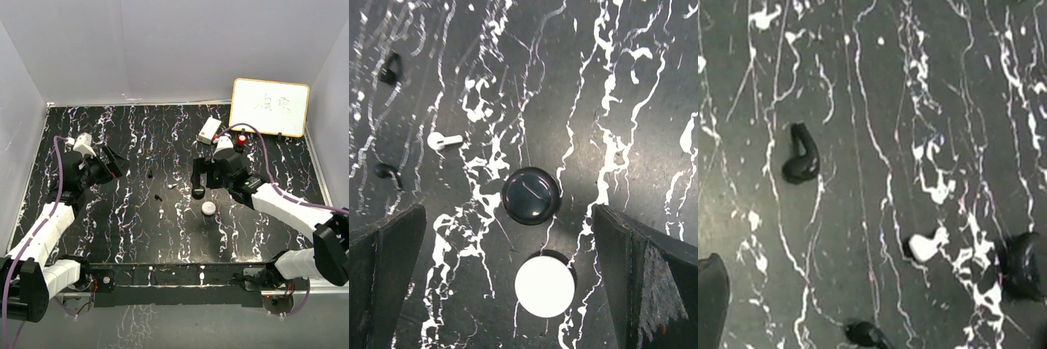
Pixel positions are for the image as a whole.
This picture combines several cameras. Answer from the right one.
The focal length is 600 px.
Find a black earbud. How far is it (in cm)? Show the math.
Position in the image: (867, 337)
Endpoints: (842, 327), (890, 342)
Apparent size = √((890 − 842)² + (342 − 327)²) = 50 px
Real size ≈ 2.9 cm
Depth = focal length × real size / apparent size = 600 × 2.9 / 50 = 34.8 cm
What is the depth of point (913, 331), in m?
0.36
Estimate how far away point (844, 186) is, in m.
0.34
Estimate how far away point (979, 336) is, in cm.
39.3
